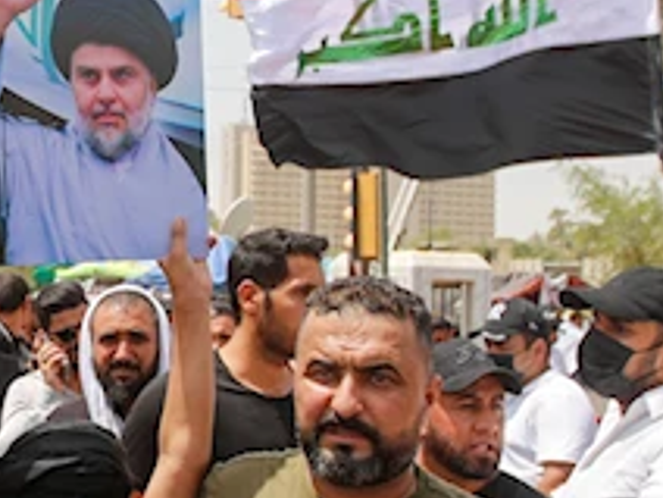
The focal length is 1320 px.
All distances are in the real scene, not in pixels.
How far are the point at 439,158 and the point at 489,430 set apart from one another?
6.81 ft

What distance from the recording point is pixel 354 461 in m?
2.59

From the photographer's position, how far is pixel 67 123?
3218 mm

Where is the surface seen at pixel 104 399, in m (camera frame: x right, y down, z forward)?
(-0.83, 0.55, 4.79)

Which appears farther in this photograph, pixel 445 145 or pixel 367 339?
pixel 445 145

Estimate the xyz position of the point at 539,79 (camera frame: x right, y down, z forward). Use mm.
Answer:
(843, -696, 5639)

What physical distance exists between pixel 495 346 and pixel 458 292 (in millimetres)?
24743

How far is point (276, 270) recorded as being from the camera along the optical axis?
164 inches

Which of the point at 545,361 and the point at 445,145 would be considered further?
the point at 545,361

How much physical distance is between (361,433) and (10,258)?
1010 mm

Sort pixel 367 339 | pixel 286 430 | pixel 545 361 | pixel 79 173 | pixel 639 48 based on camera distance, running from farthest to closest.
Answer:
pixel 545 361, pixel 639 48, pixel 286 430, pixel 79 173, pixel 367 339

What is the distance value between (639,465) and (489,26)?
2.57 meters

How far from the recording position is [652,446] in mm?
3770

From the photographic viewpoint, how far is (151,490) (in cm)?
292

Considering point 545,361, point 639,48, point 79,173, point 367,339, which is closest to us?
point 367,339

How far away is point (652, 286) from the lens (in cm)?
419

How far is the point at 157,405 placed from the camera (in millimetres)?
3566

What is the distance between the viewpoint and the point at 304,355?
274 cm

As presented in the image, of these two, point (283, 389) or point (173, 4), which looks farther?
point (283, 389)

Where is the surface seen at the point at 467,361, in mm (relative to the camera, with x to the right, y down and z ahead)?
(383, 324, 3878)

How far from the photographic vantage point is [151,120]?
10.7ft

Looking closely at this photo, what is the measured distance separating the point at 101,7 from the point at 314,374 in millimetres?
1138

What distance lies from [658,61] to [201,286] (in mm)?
2971
